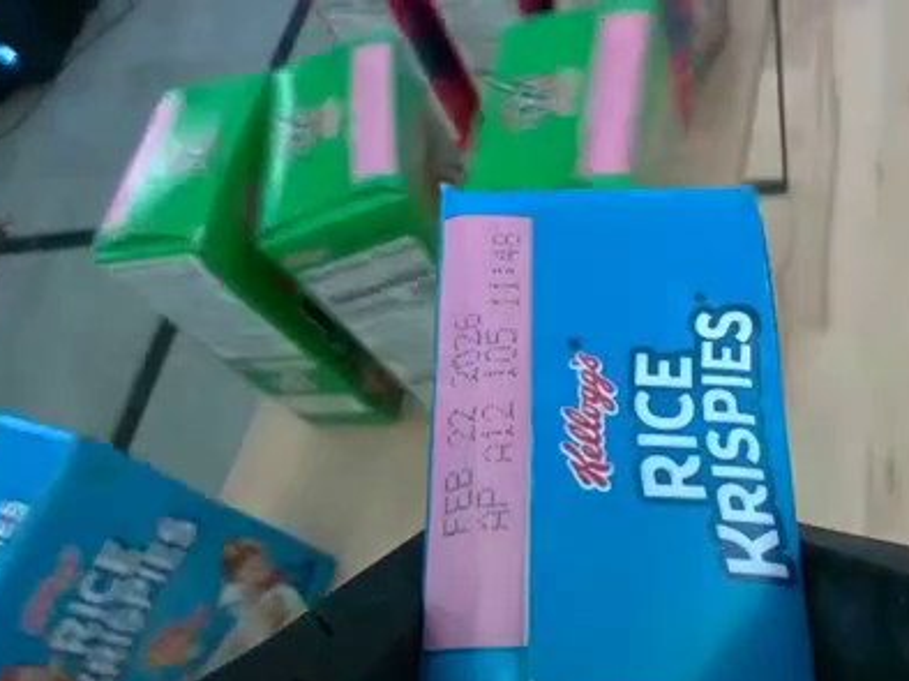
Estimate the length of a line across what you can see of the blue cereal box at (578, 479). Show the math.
Actual size ≈ 4.0 cm
Edge pixels: (432, 479), (790, 479)
Apparent size = 790 - 432 = 358 px
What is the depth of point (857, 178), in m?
0.464
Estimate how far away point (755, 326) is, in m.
0.092
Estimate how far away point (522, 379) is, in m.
0.086
